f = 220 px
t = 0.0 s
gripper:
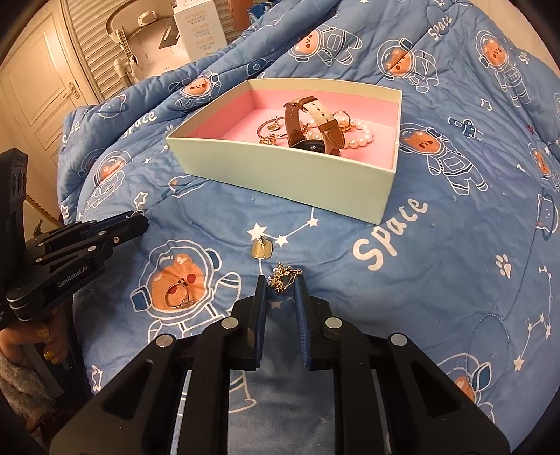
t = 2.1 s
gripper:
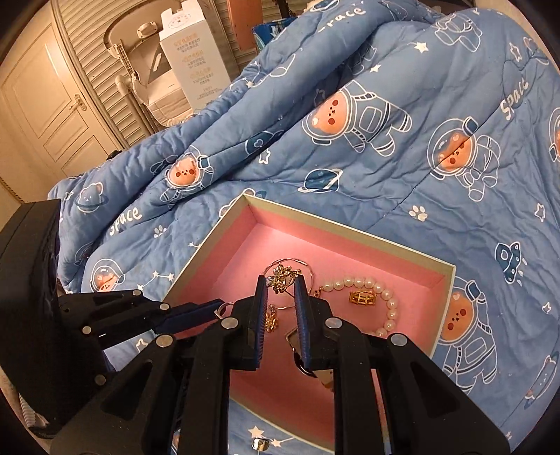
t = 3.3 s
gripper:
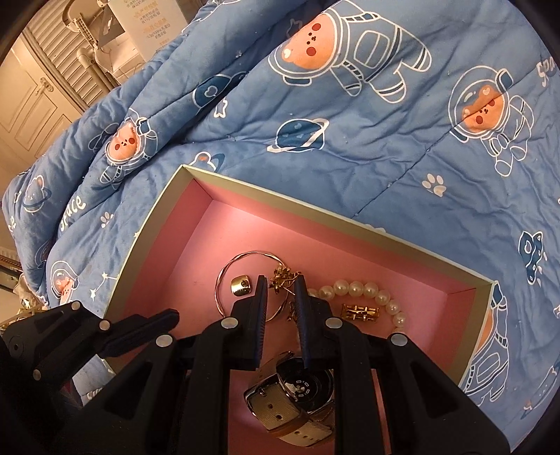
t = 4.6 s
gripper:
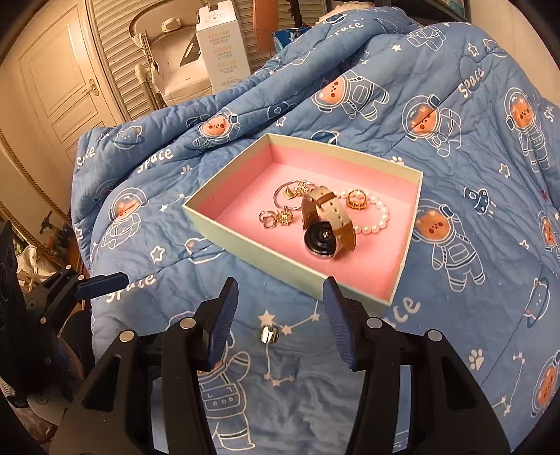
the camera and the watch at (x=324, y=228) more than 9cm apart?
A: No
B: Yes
B
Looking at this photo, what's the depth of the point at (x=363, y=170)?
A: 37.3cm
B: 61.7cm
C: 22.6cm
C
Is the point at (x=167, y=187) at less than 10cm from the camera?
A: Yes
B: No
B
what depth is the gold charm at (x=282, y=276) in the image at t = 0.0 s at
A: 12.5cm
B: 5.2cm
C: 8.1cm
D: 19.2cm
A
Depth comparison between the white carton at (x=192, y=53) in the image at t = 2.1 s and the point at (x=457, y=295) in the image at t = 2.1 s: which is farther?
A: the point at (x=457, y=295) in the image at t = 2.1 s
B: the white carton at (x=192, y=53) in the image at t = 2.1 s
B
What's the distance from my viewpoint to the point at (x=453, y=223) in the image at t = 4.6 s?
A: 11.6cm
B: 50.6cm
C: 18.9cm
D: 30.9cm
C
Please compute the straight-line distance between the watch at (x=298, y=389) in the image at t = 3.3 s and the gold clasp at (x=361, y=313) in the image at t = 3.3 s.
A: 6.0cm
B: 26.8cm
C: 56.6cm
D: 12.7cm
A
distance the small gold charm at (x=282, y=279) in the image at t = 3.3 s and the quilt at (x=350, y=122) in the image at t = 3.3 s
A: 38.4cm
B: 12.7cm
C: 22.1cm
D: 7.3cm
B
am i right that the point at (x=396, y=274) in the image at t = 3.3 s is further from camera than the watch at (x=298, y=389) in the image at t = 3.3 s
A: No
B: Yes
B
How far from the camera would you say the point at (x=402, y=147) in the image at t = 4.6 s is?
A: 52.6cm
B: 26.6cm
B
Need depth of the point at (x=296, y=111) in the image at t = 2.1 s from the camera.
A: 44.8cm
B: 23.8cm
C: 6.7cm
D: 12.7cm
B
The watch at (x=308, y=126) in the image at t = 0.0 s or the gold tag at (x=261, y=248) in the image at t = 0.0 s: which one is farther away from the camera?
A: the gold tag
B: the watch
B
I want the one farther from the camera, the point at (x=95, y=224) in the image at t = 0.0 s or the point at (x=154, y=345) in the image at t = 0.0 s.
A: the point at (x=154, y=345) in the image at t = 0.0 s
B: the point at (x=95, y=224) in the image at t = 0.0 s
B
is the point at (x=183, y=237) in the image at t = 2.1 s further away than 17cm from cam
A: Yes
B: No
A
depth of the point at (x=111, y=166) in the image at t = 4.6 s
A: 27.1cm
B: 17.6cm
A
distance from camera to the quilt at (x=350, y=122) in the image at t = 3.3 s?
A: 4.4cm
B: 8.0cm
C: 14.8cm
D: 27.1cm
C
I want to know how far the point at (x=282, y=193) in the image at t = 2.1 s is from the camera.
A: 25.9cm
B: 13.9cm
A
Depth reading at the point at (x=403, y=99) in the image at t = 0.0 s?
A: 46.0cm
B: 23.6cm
B
